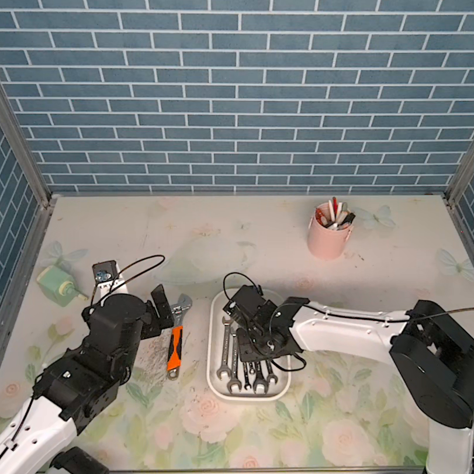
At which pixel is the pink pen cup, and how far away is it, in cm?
(326, 241), 103.6 cm
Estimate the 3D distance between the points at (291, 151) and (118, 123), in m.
0.454
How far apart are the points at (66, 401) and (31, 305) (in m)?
0.565
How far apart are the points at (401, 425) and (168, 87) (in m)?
0.880
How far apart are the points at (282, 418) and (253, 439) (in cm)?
6.9
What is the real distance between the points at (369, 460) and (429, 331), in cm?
38.6
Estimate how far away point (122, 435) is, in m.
0.825
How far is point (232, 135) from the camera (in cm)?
111.5
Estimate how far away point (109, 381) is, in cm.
57.3
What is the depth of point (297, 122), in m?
1.079
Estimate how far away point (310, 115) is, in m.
1.070
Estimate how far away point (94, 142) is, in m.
1.128
